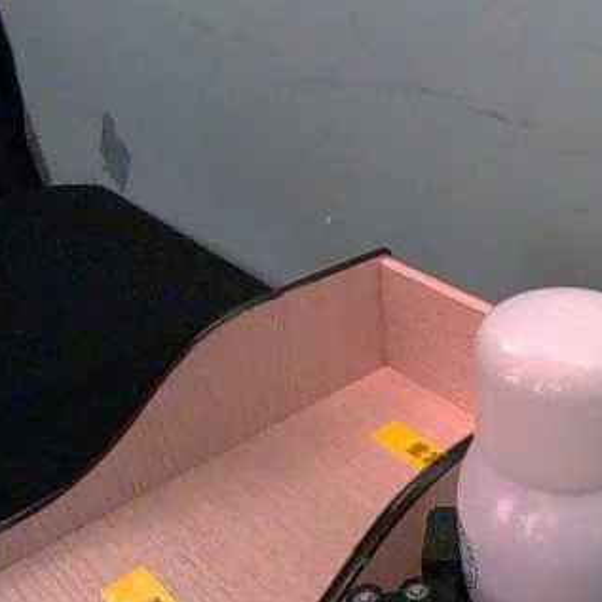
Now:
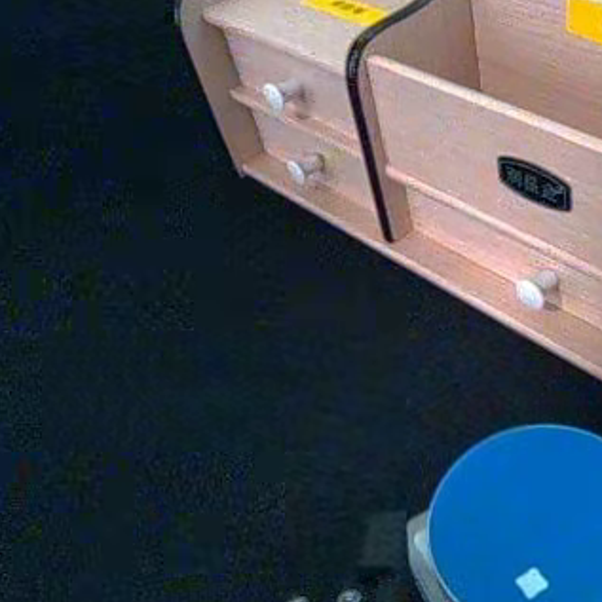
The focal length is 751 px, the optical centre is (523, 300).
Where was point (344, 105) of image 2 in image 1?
out of view
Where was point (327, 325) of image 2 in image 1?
out of view
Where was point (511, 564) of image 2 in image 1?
out of view
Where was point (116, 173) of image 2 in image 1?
out of view
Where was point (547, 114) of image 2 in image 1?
out of view
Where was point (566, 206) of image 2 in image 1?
out of view
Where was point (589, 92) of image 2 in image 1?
out of view
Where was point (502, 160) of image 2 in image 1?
out of view
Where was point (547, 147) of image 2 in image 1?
out of view
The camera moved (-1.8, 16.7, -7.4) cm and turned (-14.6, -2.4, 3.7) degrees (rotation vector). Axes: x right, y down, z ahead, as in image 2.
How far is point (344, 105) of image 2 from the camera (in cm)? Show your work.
Match in image 1: out of view, so can't triangulate
Estimated depth: about 29.8 cm
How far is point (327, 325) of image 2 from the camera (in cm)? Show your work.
Match in image 1: out of view, so can't triangulate
Estimated depth: about 29.9 cm
